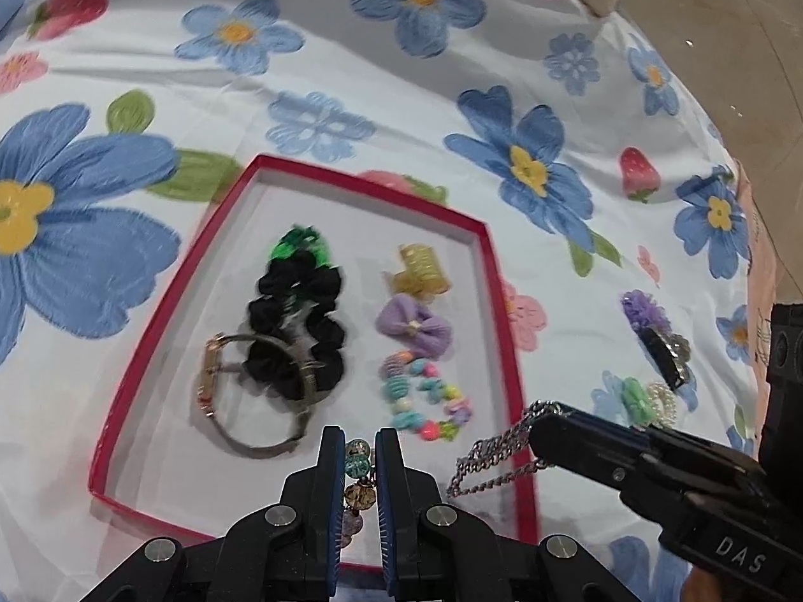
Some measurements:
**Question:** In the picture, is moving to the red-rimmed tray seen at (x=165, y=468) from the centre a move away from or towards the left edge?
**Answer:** towards

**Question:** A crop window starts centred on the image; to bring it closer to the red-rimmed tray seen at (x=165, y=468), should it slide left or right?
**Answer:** left

